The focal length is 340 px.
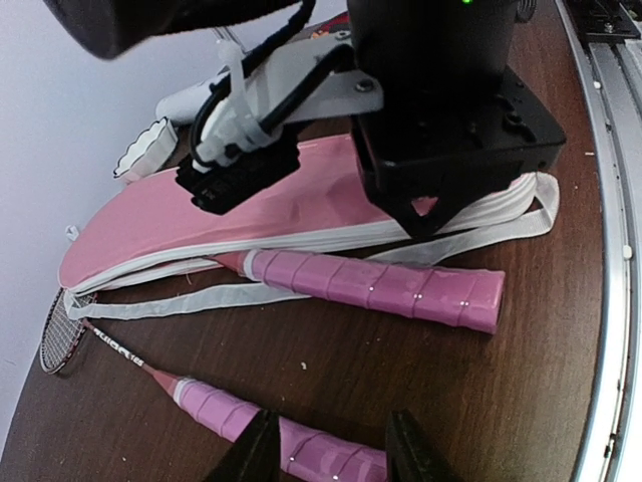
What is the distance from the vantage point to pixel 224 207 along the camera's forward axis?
0.139 m

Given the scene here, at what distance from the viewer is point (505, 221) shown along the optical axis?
176 mm

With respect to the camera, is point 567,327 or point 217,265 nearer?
point 567,327

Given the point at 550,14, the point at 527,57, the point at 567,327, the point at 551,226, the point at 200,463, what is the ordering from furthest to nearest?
the point at 550,14 → the point at 527,57 → the point at 200,463 → the point at 551,226 → the point at 567,327

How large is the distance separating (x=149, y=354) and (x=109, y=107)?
550 mm

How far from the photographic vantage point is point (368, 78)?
0.332 feet

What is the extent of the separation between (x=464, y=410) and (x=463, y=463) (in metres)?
0.026

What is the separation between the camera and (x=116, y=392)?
0.261 metres

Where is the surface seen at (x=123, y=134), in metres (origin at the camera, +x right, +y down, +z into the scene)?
(-0.422, -0.241, 0.576)

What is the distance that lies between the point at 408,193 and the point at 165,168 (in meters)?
0.505

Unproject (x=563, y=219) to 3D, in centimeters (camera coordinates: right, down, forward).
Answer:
(13.4, -1.8, 16.2)

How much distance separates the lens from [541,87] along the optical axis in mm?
220

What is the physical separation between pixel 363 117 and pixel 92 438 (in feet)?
1.203

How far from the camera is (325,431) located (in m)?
0.164

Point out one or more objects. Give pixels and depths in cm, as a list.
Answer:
- white strap (192, 299): 27.4 cm

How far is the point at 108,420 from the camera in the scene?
9.75 inches

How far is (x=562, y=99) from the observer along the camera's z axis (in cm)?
20.4

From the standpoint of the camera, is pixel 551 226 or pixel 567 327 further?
pixel 551 226
